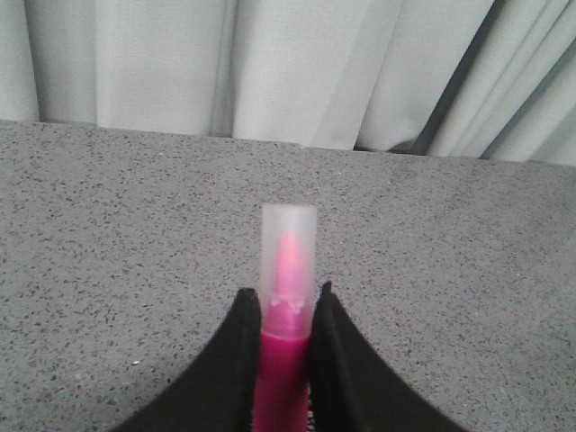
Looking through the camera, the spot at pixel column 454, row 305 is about three hundred thirty-nine millimetres away.
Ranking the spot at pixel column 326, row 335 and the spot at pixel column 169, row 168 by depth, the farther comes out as the spot at pixel column 169, row 168.
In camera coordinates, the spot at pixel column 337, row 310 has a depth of one hundred one millimetres.
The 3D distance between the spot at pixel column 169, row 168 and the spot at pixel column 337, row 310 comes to two hundred sixty-seven millimetres.
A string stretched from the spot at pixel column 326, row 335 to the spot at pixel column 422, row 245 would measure three hundred five millimetres.
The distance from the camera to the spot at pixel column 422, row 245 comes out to three hundred seventy-six millimetres.
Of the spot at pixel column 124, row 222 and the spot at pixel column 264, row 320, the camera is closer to the spot at pixel column 264, row 320.
